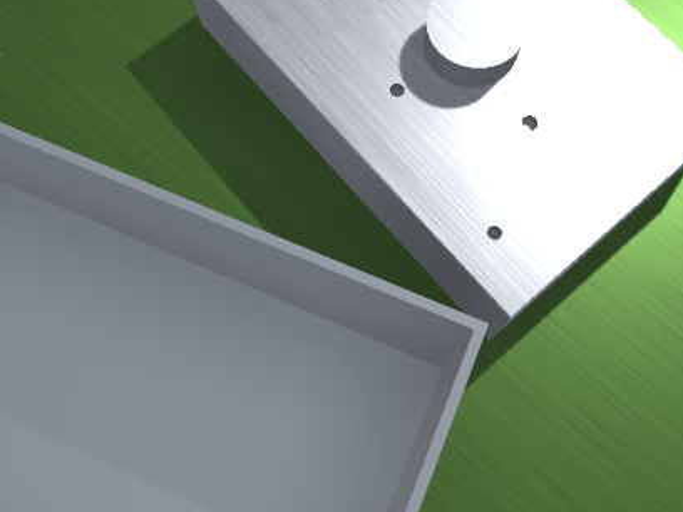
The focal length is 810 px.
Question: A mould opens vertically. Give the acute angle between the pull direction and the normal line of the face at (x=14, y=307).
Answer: 0°

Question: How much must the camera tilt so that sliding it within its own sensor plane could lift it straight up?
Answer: 75°

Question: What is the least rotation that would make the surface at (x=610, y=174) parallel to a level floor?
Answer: 0°

